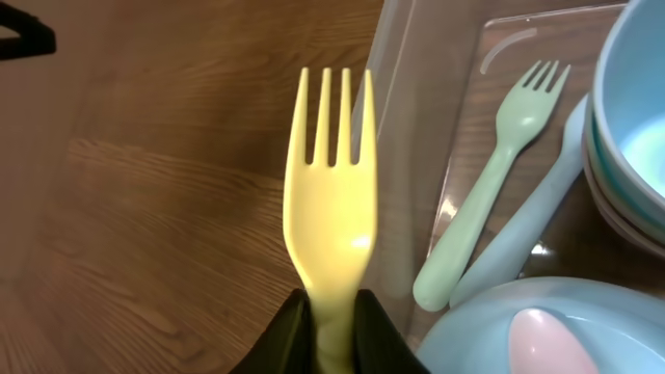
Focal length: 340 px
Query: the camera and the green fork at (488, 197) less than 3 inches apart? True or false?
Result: false
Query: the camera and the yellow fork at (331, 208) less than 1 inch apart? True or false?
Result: false
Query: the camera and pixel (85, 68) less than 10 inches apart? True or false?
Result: false
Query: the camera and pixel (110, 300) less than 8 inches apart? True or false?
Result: false
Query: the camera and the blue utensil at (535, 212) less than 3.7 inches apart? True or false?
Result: false
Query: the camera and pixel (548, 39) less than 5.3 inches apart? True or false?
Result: false
